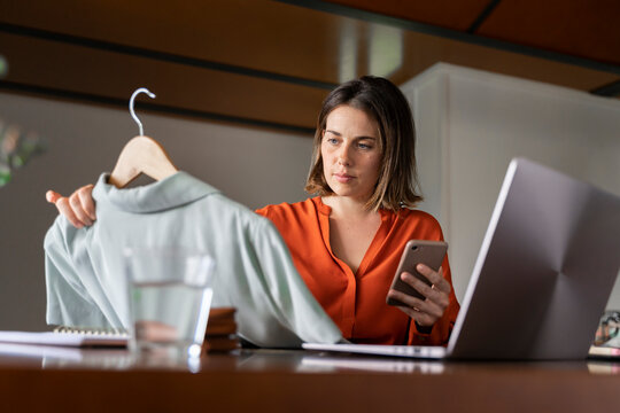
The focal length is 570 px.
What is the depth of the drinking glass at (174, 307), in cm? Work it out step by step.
Opposite edges: (170, 246), (170, 355)
Actual span ≈ 10.0 cm
Span in pixels = 355 - 246 = 109 px
Depth = focal length × actual span / span in pixels = 570 × 10.0 / 109 = 52.3 cm
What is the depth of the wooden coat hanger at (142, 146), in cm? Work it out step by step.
Opposite edges: (144, 87), (144, 174)
Actual span ≈ 14.3 cm
Span in pixels = 174 - 87 = 87 px
Depth = focal length × actual span / span in pixels = 570 × 14.3 / 87 = 93.7 cm
